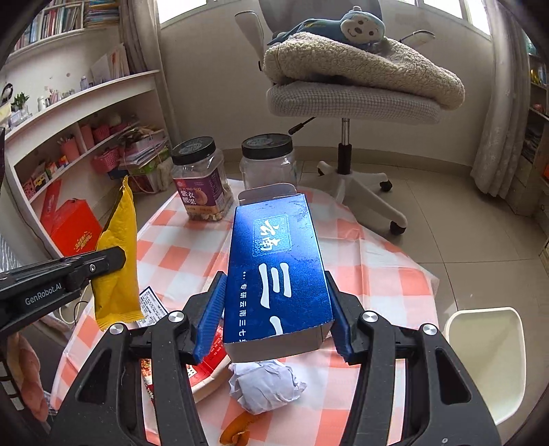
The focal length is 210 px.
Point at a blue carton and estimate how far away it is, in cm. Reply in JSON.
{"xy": [275, 268], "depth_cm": 11.5}
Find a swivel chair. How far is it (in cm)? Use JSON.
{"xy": [347, 100], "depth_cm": 35.7}
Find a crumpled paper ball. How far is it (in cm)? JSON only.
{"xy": [264, 386], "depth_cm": 15.3}
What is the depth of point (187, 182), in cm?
39.1
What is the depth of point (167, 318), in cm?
7.3
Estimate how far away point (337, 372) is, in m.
0.207
